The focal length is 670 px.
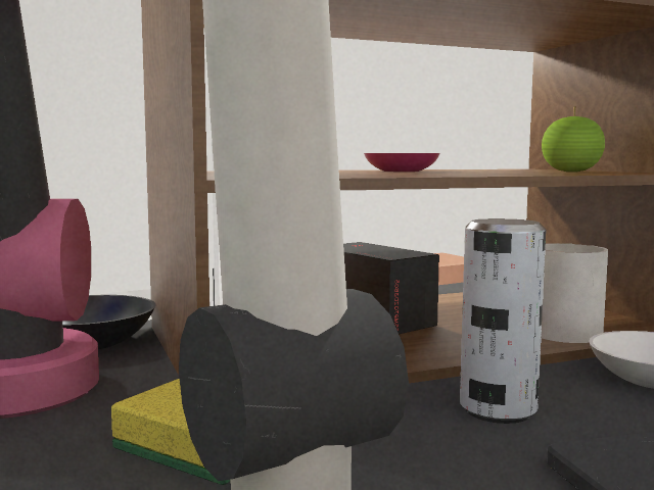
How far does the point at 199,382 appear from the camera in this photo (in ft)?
0.758

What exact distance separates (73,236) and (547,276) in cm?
41.1

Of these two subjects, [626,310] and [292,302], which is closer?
[292,302]

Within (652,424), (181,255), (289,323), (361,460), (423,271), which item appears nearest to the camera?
(289,323)

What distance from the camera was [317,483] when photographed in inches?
8.89

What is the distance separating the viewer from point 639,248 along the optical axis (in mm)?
695

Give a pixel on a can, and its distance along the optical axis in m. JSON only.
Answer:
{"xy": [502, 319], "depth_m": 0.436}

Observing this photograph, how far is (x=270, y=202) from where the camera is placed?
21.7 centimetres

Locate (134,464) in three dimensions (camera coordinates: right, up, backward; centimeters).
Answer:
(-11.2, -12.8, -38.8)

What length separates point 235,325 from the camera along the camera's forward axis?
0.214m

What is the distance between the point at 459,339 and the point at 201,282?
10.80 inches

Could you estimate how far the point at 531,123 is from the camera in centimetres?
84.1

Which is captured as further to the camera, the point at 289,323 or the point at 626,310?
the point at 626,310

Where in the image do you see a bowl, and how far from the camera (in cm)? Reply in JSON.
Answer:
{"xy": [402, 161], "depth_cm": 66.6}

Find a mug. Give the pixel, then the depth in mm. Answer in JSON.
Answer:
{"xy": [573, 292], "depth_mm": 606}

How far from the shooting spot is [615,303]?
0.728m

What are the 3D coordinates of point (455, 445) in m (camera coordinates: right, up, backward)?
(0.080, -0.125, -0.415)

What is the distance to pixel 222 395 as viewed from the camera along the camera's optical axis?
0.704ft

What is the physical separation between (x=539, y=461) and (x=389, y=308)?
0.829ft

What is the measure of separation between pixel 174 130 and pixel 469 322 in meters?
0.261
